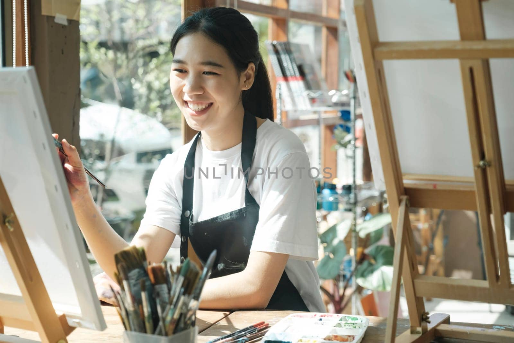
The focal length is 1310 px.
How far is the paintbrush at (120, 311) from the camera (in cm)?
186.1
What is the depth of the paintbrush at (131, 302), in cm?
184.9
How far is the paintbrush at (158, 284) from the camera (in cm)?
185.7
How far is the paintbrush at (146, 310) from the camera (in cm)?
184.4
